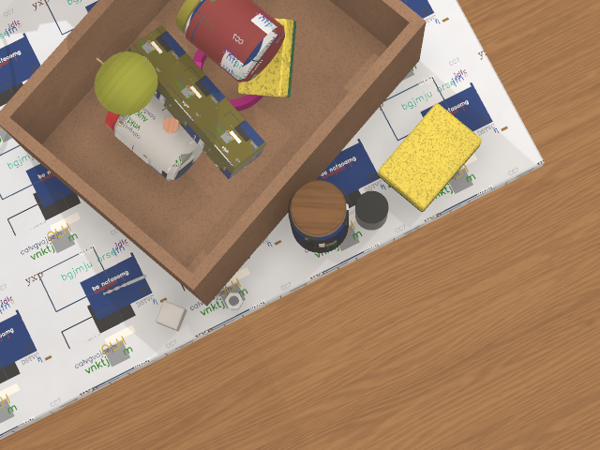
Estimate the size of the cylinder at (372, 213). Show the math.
True size: about 4.8 cm
Opposite edges: (372, 191), (372, 230)
Size in pixels = 230 - 191 = 39 px
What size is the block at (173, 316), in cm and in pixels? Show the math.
True size: about 3.0 cm
Opposite edges: (159, 311), (183, 320)
Size in pixels = sqrt((183 - 159)^2 + (320 - 311)^2) = 26 px
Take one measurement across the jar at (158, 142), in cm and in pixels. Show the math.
True size: about 9.4 cm
Opposite edges: (133, 113), (184, 171)
Size in pixels = sqrt((184 - 133)^2 + (171 - 113)^2) = 77 px
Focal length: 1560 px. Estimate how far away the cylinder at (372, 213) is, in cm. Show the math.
Depth = focal length * true size / size in pixels = 1560 * 4.8 / 39 = 192.0 cm
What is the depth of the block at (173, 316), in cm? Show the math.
Depth = focal length * true size / size in pixels = 1560 * 3.0 / 26 = 180.0 cm
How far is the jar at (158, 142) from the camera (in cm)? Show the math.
Depth = focal length * true size / size in pixels = 1560 * 9.4 / 77 = 190.4 cm
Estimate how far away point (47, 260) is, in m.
1.901
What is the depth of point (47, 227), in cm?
190.7
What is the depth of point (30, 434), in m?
2.625
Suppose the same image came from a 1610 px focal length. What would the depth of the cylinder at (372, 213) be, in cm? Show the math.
Depth = focal length * true size / size in pixels = 1610 * 4.8 / 39 = 198.2 cm
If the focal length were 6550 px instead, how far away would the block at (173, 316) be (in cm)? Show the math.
Depth = focal length * true size / size in pixels = 6550 * 3.0 / 26 = 755.8 cm
